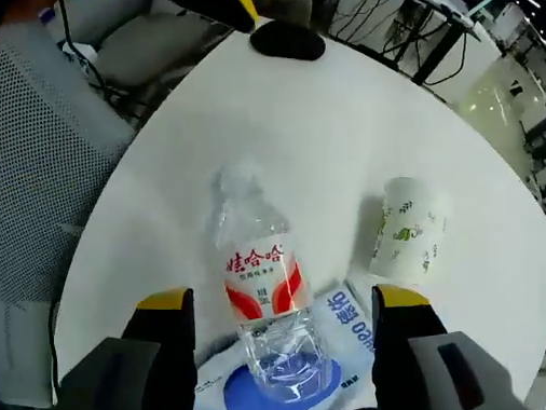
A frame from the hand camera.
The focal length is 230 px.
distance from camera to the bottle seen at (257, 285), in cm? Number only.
12.4
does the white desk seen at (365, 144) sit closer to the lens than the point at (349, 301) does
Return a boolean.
False
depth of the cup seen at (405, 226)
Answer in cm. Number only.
15.1
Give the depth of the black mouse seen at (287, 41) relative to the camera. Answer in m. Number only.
0.242
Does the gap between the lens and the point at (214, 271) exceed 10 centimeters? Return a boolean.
True
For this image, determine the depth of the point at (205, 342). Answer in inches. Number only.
6.2
